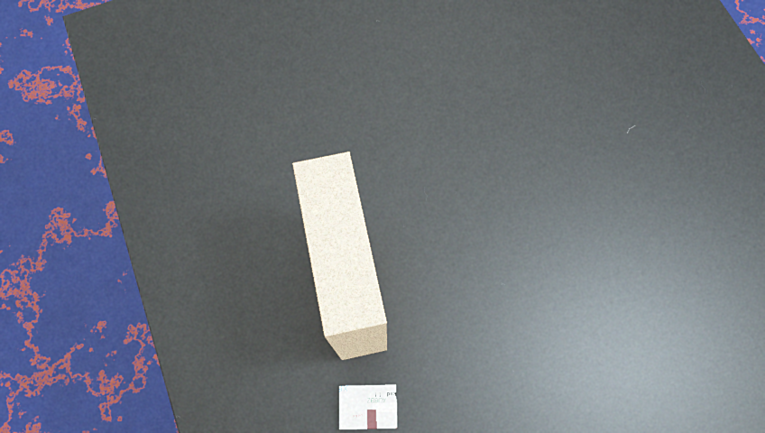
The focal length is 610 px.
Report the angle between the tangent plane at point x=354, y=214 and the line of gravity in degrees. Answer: 90
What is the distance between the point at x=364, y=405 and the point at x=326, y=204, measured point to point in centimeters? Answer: 22.6
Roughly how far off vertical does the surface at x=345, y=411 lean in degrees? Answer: 90
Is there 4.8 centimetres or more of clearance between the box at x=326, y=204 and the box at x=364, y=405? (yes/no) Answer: no
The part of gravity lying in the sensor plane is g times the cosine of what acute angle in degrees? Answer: 71
